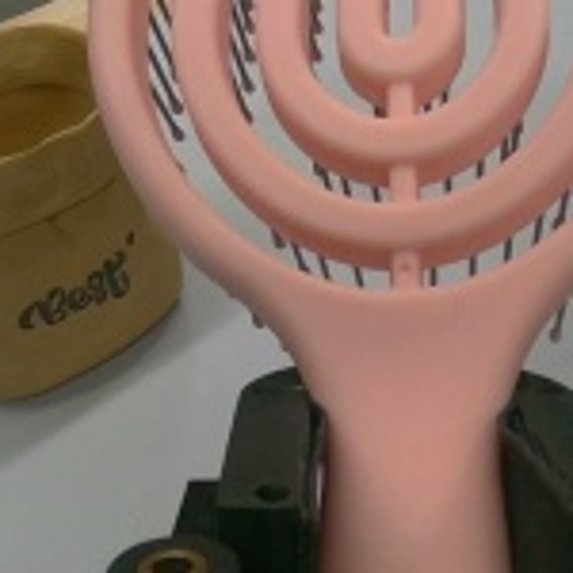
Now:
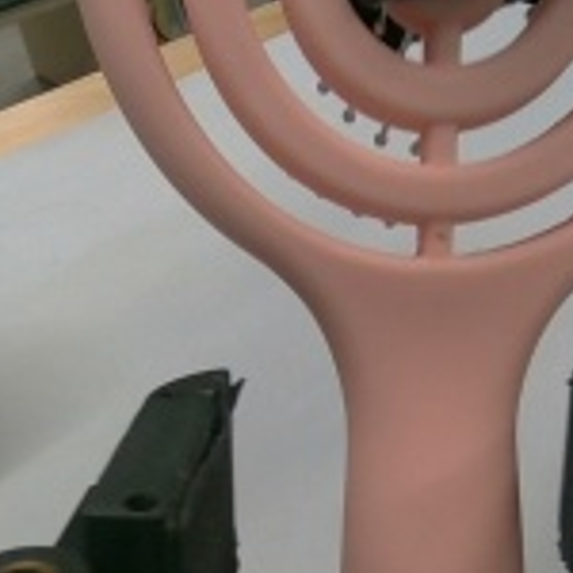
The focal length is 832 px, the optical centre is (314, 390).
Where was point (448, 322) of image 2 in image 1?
moved
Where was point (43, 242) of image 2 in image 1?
hidden
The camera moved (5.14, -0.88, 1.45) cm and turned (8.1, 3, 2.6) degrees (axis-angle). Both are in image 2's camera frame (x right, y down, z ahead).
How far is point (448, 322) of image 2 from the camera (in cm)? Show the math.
In image 1: it moved, so can't triangulate
Estimated depth ≈ 9.4 cm
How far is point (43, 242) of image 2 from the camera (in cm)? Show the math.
In image 1: hidden, so can't triangulate
Estimated depth ≈ 34.1 cm
